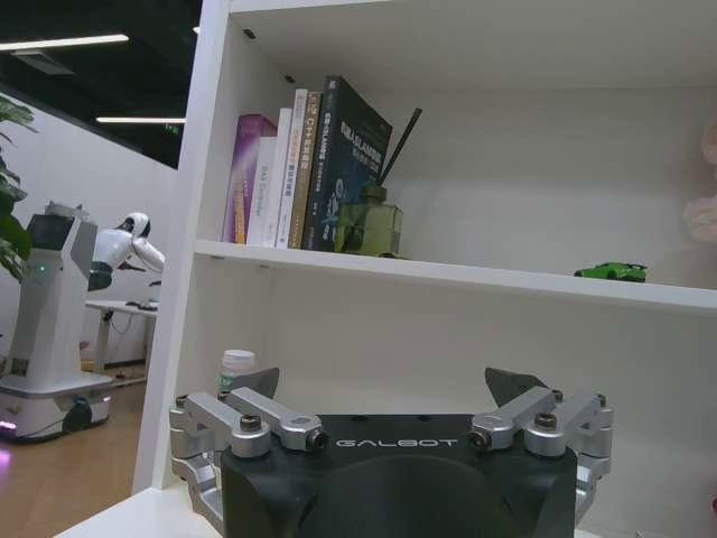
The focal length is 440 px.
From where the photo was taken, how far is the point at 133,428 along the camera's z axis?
2806 millimetres

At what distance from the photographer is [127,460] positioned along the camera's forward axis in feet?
7.697

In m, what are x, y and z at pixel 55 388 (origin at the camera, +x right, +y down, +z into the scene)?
(-1.720, 0.639, 2.480)

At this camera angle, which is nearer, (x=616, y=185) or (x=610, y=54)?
(x=610, y=54)

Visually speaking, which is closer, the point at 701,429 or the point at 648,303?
the point at 648,303

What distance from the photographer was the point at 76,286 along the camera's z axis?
2.561m

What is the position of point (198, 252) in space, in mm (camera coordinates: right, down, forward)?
(-222, -32, 608)

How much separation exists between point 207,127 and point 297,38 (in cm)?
19.8

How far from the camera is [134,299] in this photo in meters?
4.310

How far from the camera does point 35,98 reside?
6.261 meters

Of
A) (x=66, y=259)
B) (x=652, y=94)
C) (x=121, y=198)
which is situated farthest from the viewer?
(x=121, y=198)

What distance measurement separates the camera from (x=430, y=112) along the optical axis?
0.775 metres

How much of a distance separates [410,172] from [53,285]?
246.5cm

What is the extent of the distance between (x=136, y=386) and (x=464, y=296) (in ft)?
12.548

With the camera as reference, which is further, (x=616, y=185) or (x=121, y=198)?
(x=121, y=198)

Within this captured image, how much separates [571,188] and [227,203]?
54.0 cm

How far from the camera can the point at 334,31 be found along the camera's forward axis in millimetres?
636

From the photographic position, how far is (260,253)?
22.85 inches

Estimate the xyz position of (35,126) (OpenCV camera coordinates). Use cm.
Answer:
(-262.7, -121.3, 355.1)

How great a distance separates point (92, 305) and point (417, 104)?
3.285 meters

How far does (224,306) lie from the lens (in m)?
0.692

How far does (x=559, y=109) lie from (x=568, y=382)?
1.437ft

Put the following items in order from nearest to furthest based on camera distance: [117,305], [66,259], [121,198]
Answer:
[66,259], [117,305], [121,198]
